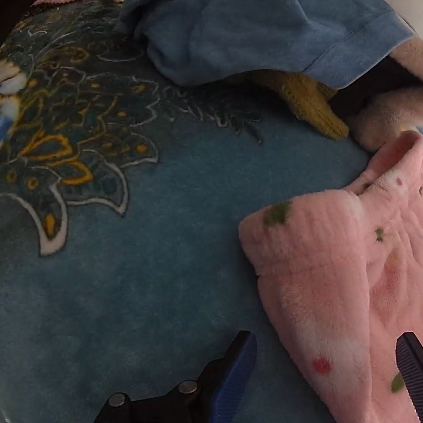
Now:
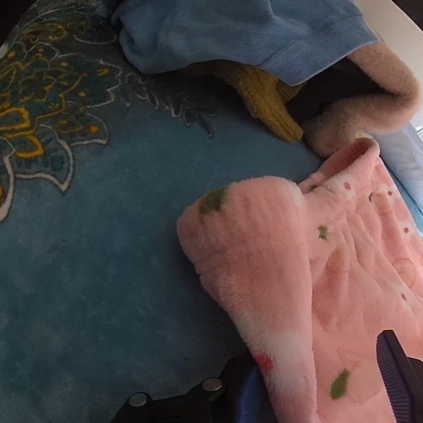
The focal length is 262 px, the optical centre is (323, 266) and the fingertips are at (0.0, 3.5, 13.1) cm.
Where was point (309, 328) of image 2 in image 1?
[366, 334]
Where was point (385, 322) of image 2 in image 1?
out of view
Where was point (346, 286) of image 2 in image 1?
[404, 284]
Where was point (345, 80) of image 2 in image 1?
[385, 75]
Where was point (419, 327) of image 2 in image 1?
out of view
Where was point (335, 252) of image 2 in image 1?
[392, 252]
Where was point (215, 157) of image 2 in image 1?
[267, 164]
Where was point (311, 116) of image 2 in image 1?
[355, 112]
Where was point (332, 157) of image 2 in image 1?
[380, 152]
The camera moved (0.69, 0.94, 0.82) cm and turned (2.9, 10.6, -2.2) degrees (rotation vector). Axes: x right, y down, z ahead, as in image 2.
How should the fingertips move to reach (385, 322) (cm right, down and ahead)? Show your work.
Match in image 1: out of view, so can't triangulate
Depth: about 19.3 cm
Right of the camera: about 4.7 cm
Down from the camera: about 4.3 cm
From the fingertips = (right, down, depth) - fingertips = (4.7, 4.3, 19.3) - (0.0, 3.5, 13.1) = (4.7, 0.8, 6.2) cm
Is that point where the fingertips would close? no
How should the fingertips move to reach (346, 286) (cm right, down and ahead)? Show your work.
Match in image 1: (404, 284)
Lens distortion: small
Corrected for the turn = (404, 284) rotated by (-2.9, -10.6, 2.2) degrees = (353, 299)
Parallax in y = 299 - 286 = 13 px
Pixels from centre = 299 - 266 = 33 px
Depth = (focal length * move down - pixels from centre * move ahead) / parallax = (262 * 0.94 - 33 * 0.82) / 13 = (246.28 - 27.06) / 13 = 219.22 / 13 = 16.9 cm
Right of the camera = (x - centre x) * depth / focal length = (346 - 323) * 16.9 / 262 = 1.5 cm
Down from the camera = (y - centre y) * depth / focal length = (286 - 266) * 16.9 / 262 = 1.3 cm
From the fingertips = (right, down, depth) - fingertips = (1.5, 1.3, 16.9) - (0.0, 3.5, 13.1) = (1.5, -2.2, 3.8) cm
Is that point where the fingertips would close? no
